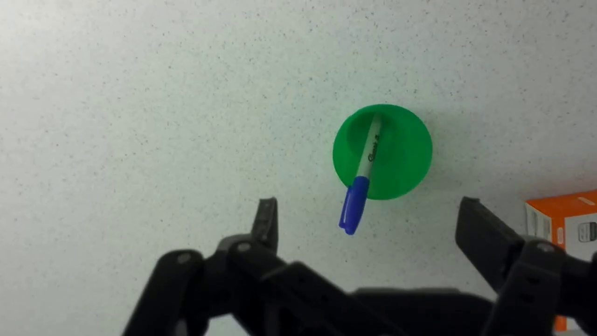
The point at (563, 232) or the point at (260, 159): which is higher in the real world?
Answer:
It's the point at (563, 232).
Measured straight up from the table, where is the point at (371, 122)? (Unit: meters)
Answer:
It's 0.025 m up.
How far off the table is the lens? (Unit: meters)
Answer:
It's 0.345 m up.
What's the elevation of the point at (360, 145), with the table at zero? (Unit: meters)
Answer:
Its height is 0.040 m.
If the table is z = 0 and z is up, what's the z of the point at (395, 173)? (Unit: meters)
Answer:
Its height is 0.054 m.
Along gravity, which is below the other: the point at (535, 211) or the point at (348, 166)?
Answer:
The point at (535, 211) is lower.
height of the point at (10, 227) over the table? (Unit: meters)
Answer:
Its height is 0.000 m.
